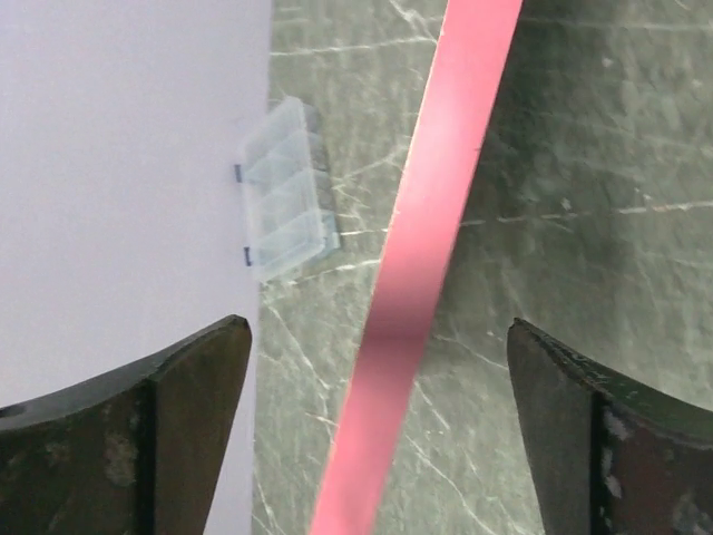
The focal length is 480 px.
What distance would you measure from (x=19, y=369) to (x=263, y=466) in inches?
12.43

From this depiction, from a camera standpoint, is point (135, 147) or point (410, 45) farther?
point (135, 147)

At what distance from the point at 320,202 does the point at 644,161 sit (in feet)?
1.142

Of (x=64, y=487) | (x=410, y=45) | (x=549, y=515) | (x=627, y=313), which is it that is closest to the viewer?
(x=64, y=487)

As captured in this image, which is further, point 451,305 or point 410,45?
point 410,45

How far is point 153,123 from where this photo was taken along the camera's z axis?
609 mm

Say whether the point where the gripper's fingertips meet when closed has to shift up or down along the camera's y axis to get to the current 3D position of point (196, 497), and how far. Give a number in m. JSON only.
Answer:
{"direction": "down", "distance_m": 0.036}

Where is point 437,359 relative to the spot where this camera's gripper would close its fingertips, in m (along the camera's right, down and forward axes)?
(0.073, 0.071, 0.313)

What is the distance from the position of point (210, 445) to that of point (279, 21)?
2.316ft

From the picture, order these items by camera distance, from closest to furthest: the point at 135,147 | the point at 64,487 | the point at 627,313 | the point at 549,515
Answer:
the point at 64,487, the point at 549,515, the point at 627,313, the point at 135,147

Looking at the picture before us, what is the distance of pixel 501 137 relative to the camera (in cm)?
42.1

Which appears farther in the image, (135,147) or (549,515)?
(135,147)

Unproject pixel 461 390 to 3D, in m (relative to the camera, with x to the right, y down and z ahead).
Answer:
(0.098, 0.114, 0.439)

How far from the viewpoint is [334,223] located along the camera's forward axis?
0.576 metres

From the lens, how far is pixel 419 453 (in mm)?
471

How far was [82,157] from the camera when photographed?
0.557m

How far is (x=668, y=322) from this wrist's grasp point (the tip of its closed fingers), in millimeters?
268

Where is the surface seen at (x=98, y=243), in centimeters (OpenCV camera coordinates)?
(-29.1, -2.7, 56.7)

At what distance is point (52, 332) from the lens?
53.7cm

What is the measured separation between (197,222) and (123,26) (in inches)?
9.52

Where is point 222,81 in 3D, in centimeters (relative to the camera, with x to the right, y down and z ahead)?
(-18.1, -25.3, 67.2)

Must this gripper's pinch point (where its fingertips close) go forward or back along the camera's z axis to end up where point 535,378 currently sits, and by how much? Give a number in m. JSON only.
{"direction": "back", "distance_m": 0.032}

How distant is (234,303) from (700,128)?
22.31 inches

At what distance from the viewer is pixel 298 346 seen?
24.65 inches

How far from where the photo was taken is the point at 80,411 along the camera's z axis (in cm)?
8.0

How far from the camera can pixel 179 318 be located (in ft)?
2.067

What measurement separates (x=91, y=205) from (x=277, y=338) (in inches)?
10.66
